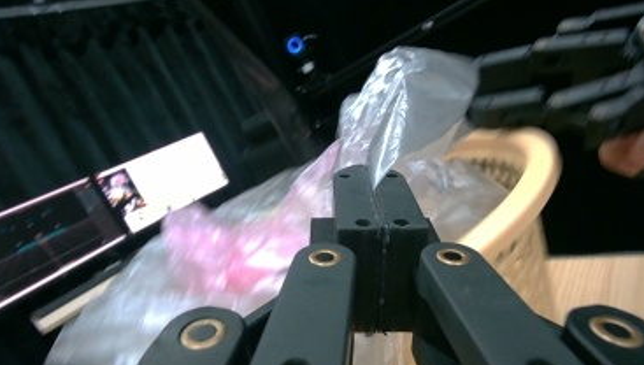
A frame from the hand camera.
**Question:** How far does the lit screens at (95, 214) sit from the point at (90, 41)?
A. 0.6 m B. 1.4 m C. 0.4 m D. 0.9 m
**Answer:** D. 0.9 m

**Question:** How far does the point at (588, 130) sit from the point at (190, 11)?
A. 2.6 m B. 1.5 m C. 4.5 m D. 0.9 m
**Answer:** A. 2.6 m

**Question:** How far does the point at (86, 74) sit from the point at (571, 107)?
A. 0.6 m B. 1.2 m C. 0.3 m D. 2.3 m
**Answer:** D. 2.3 m

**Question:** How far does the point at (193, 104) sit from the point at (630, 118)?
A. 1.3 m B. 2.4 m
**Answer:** B. 2.4 m

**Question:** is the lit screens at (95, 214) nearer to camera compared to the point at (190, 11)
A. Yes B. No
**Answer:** A. Yes

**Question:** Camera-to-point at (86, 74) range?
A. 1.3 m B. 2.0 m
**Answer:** B. 2.0 m

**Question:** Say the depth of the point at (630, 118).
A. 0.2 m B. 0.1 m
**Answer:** A. 0.2 m

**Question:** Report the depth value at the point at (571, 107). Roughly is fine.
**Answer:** 0.2 m

